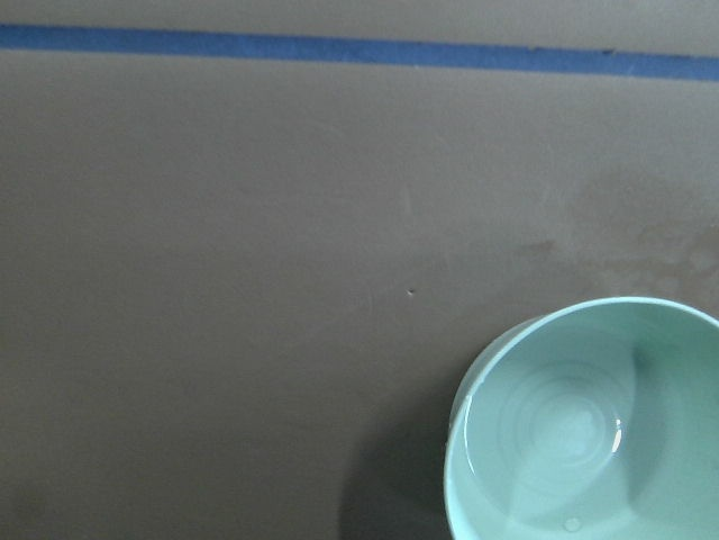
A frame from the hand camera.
What's the distance to point <288, 185> from the camera position, in millimeters? Approx. 206 mm.
Measure point <491, 502> to point <347, 377>, straight line. Use millimeters. Approx. 76 mm.
Estimate the camera's range to point <597, 509>. Use millimeters. Approx. 209 mm.
What distance separates point <585, 75> from the camera, in millimeters? Approx. 210 mm.
What depth would a depth sensor at the camera report for point <347, 377>, in millimeters? Approx. 211 mm.
In the actual world, point <585, 75> is how far from point <96, 143>, in millimeters? Approx. 195 mm.
From this vantage point, how far off is point <491, 502>, in millimeters? Approx. 208 mm.
Depth reading at point <73, 251>, in millimeters? Approx. 204 mm.
